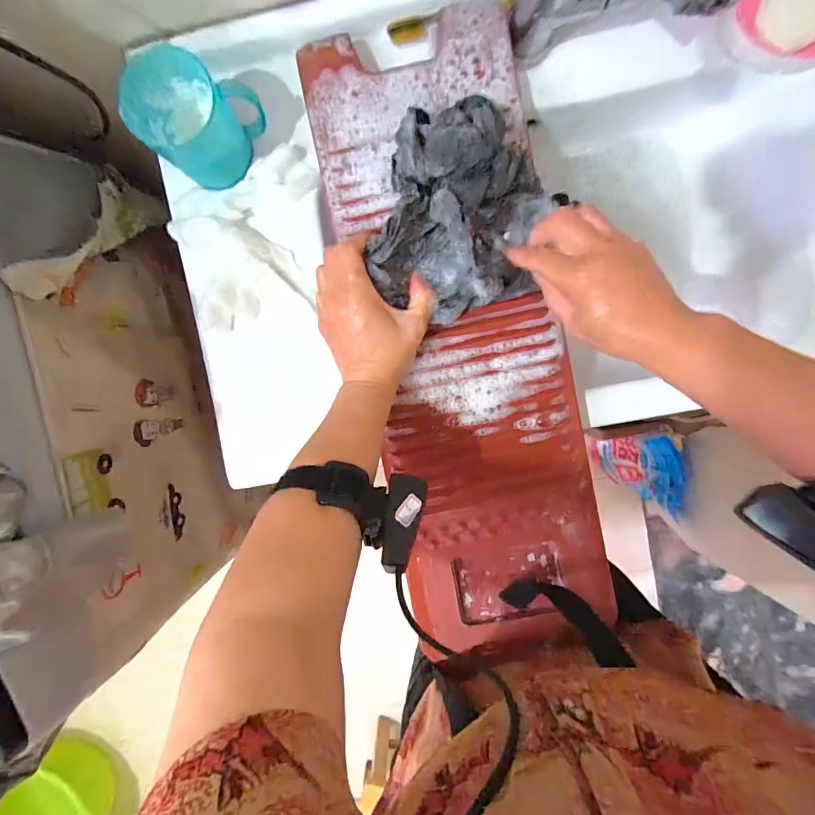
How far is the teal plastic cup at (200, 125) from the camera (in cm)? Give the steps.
Endpoints: (120, 74), (253, 154)
Real size ≈ 14.5 cm
Size in the image = √((253 − 120)² + (154 − 74)²) = 155 px
Focal length ≈ 420 px
Distance from the camera = focal length × real size / size in the image = 420 × 14.5 / 155 = 39.3 cm
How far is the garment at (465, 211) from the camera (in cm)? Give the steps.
Endpoints: (466, 96), (465, 314)
Real size ≈ 19.2 cm
Size in the image = √((466 − 465)² + (314 − 96)²) = 218 px
Distance from the camera = focal length × real size / size in the image = 420 × 19.2 / 218 = 37.0 cm
